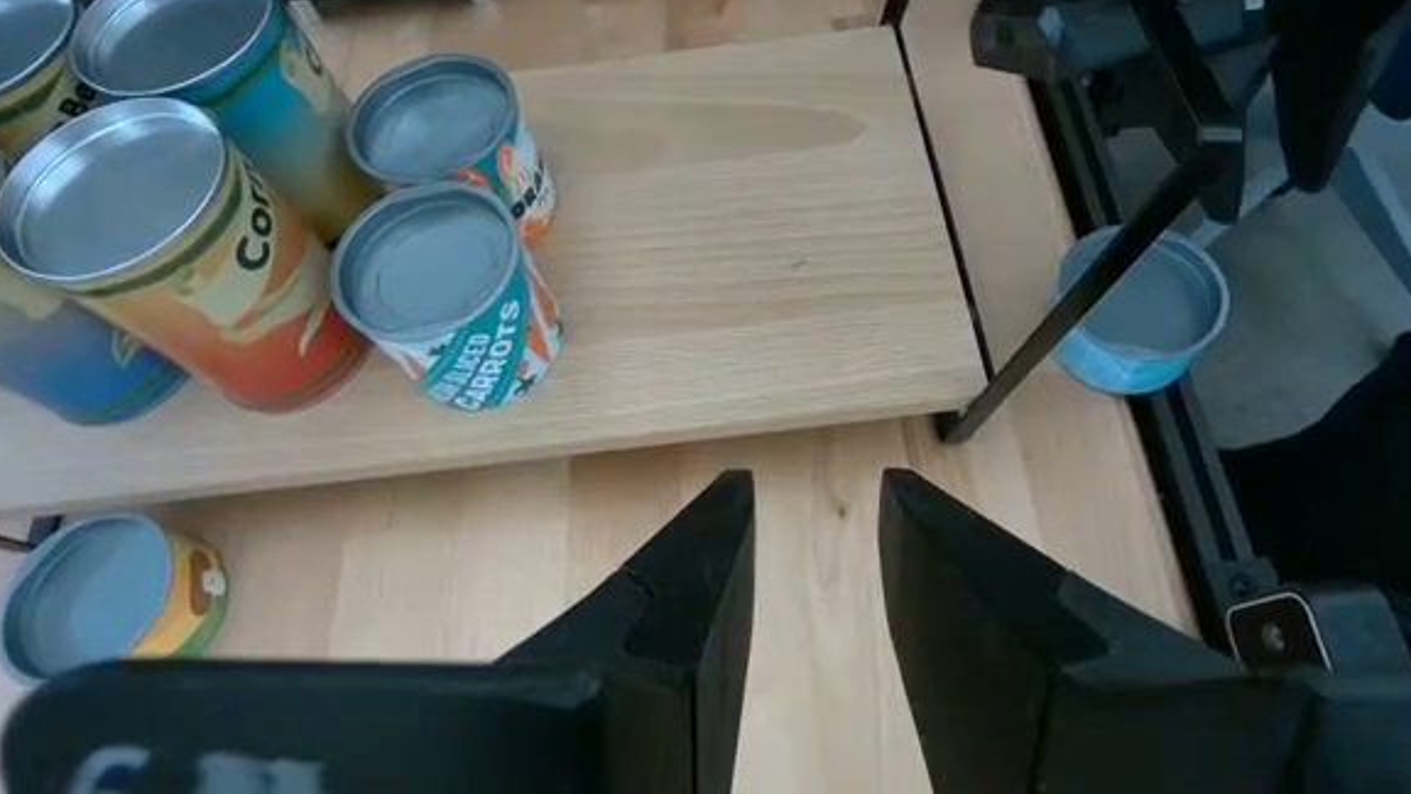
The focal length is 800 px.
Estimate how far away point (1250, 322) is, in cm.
122.0
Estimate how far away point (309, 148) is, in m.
0.295
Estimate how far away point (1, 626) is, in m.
0.290
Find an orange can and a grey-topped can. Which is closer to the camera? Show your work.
Orange can: at (140, 219), depth ≈ 23.1 cm
Grey-topped can: at (442, 292), depth ≈ 26.7 cm
Depths: 23.1 < 26.7
Closer to the camera: orange can
